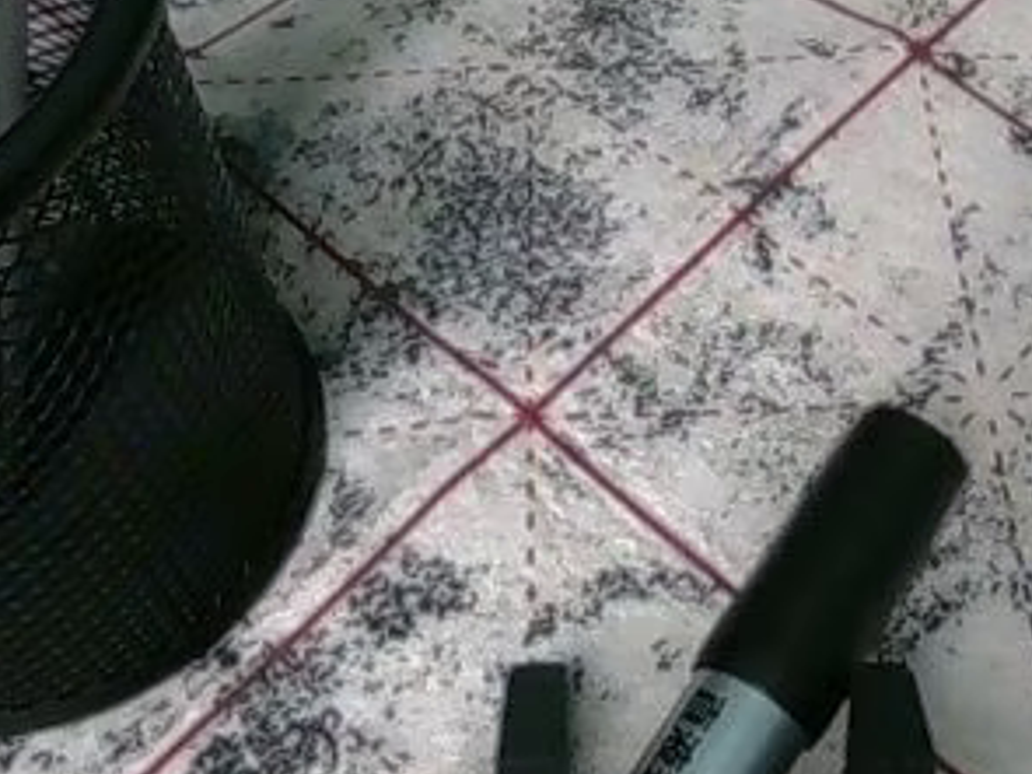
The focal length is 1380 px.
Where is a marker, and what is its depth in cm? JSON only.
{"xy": [806, 621], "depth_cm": 17.7}
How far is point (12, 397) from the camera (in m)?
0.137
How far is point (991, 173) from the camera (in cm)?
23.9
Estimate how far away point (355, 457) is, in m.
0.209
